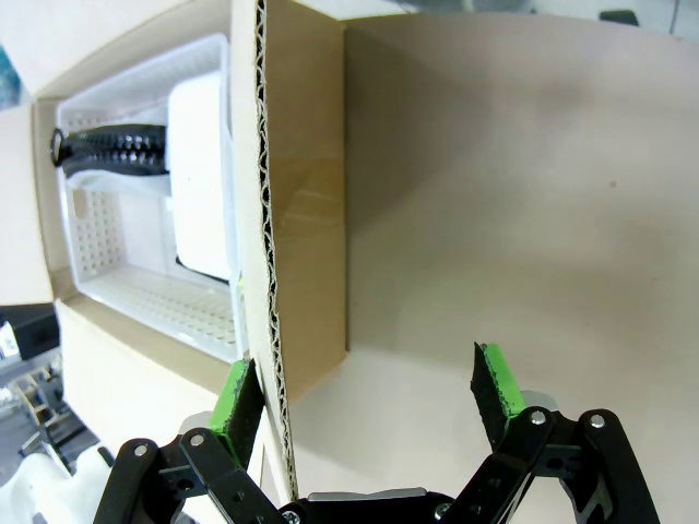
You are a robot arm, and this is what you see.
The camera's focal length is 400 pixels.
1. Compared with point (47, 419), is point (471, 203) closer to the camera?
Yep
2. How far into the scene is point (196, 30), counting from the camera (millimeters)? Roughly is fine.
The estimated depth of point (196, 30) from the camera is 210 mm.
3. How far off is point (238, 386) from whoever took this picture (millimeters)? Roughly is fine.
The distance between the lens and point (238, 386) is 122 mm.
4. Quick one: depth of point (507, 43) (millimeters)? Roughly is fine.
From the look of it, point (507, 43) is 195 mm from the camera.
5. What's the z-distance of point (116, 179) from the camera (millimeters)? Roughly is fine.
The depth of point (116, 179) is 337 mm.
